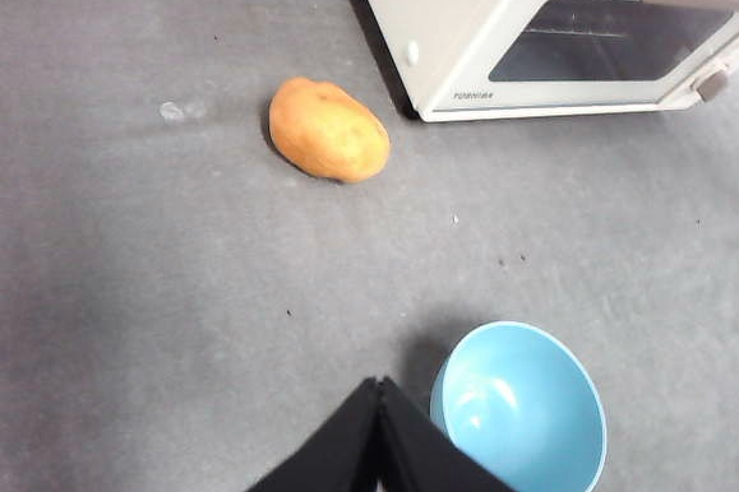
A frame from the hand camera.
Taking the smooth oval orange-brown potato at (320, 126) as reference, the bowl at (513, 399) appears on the right side in the photo.
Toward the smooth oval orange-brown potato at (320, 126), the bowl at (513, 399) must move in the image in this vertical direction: up.
